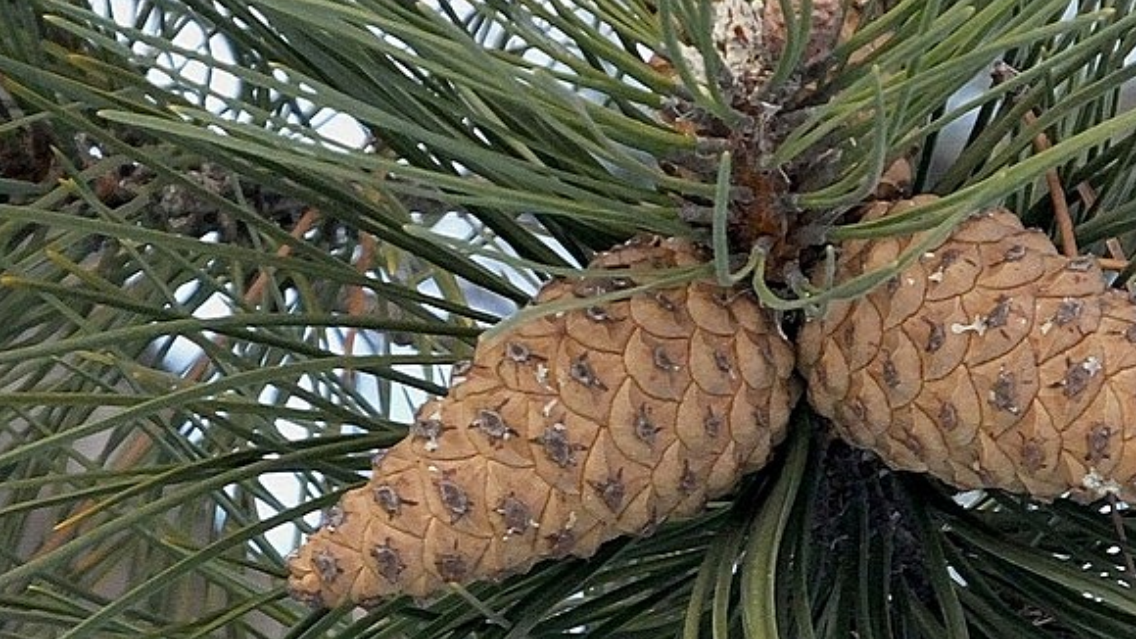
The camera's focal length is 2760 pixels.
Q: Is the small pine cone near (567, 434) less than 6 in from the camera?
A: Nope
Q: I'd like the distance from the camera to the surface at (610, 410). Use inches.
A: 13.8 in
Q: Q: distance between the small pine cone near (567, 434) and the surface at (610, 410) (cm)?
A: 0.6 cm
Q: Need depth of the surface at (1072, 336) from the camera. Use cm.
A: 35.1 cm
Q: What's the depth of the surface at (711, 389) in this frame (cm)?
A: 35.5 cm
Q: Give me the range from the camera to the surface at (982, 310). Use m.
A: 0.354 m
